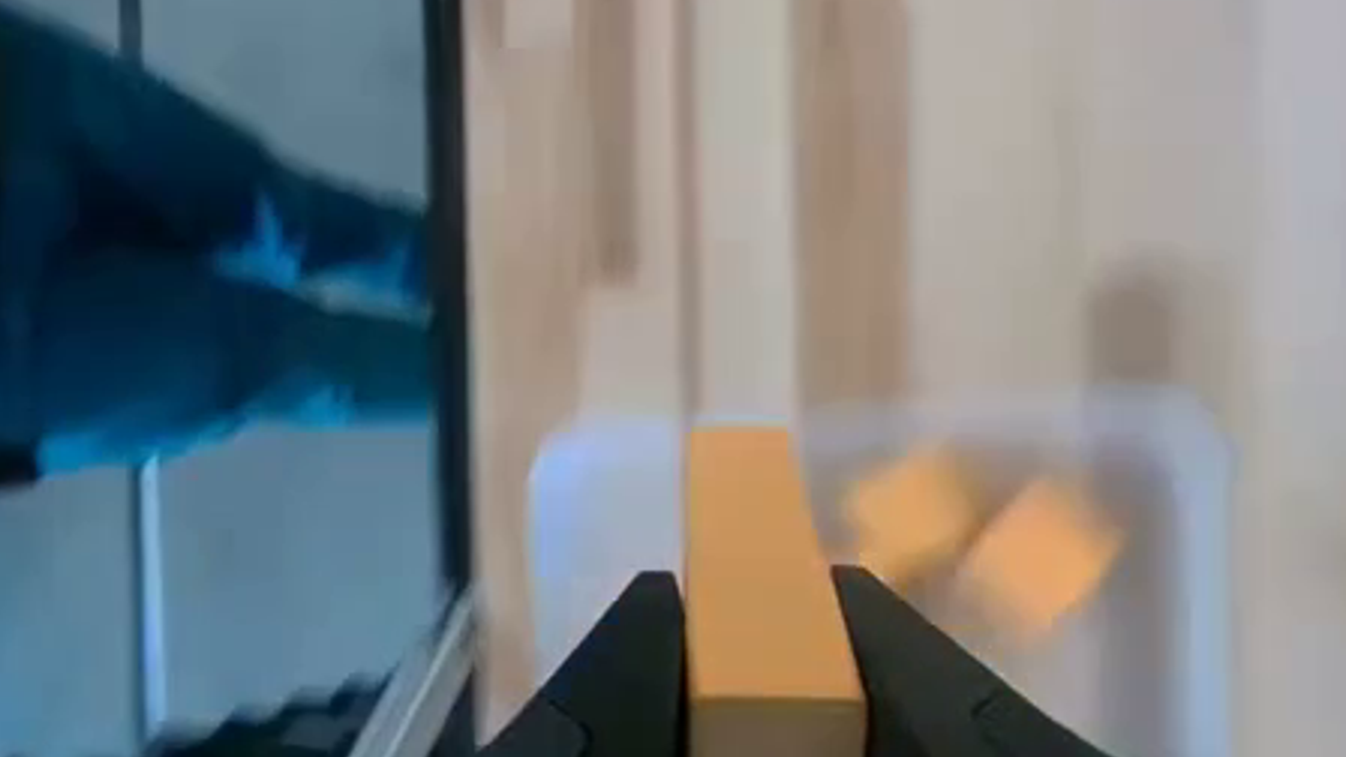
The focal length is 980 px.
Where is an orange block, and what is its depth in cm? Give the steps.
Position in the image: (767, 674)
Opposite edges: (688, 691), (862, 693)
Size in pixels = sqrt((862 - 688)**2 + (693 - 691)**2) = 174 px
True size ~ 1.4 cm
Depth = focal length * true size / size in pixels = 980 * 1.4 / 174 = 7.9 cm
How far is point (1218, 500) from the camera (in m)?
0.269
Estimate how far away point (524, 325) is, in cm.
39.1
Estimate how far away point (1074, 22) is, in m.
0.288
